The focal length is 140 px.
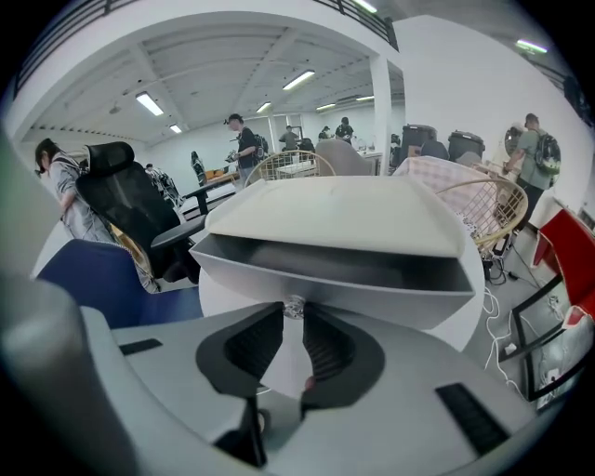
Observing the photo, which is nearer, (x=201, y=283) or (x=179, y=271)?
(x=201, y=283)

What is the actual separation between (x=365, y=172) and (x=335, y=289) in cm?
102.3

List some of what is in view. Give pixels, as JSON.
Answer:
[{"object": "drawer", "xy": [335, 270]}, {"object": "small shiny knob", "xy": [293, 306]}]

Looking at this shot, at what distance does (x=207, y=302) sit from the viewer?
153mm

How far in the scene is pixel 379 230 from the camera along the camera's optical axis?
0.103 meters

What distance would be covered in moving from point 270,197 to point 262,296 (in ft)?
0.365

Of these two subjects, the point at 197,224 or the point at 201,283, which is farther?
the point at 197,224

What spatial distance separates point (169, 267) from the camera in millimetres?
542

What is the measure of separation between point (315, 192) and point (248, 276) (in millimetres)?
111

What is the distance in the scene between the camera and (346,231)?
0.107m

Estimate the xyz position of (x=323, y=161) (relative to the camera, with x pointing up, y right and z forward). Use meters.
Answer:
(0.468, 0.167, 0.821)

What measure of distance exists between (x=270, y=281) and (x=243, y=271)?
2.5 cm

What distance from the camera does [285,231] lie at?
0.117m

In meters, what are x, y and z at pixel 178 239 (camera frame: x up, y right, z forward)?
(-0.014, -0.394, 0.386)

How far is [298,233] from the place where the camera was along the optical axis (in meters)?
0.113

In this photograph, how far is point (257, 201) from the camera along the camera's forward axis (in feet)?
0.541

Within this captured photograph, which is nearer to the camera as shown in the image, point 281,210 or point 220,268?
point 220,268

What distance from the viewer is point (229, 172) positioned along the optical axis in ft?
17.954
